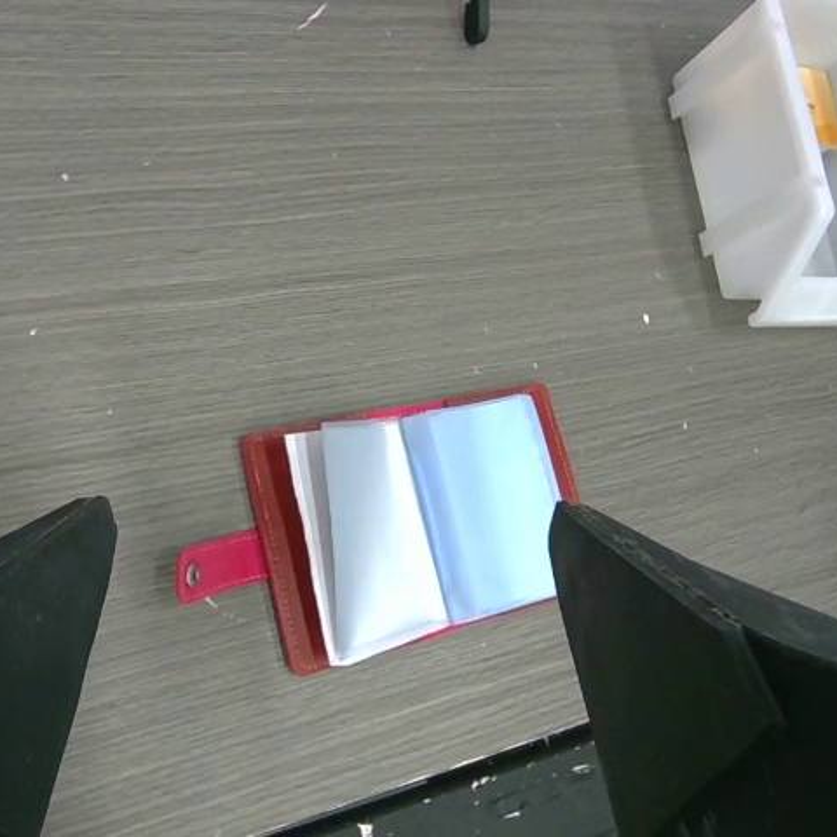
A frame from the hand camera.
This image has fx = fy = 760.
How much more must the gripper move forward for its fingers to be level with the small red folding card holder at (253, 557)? 7.9 centimetres.
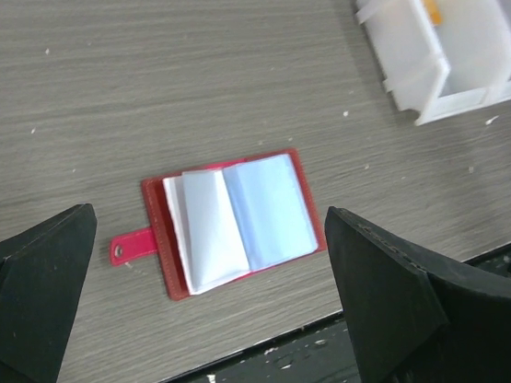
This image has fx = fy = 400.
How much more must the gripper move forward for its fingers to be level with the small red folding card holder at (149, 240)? 8.1 centimetres.
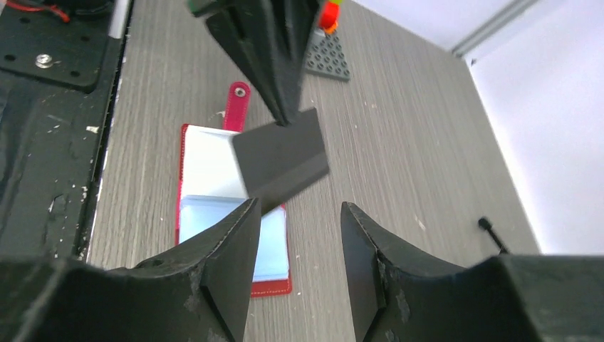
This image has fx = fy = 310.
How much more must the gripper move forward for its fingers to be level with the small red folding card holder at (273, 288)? 1.2 centimetres.
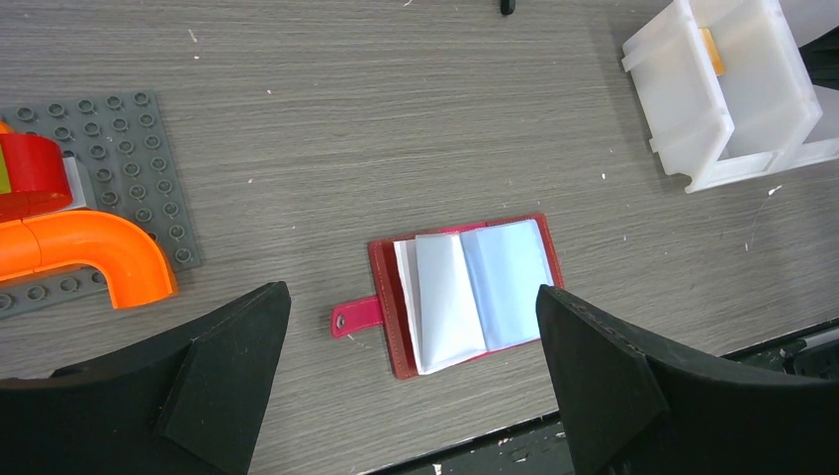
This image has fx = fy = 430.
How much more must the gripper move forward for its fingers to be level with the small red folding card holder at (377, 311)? 8.0 centimetres.
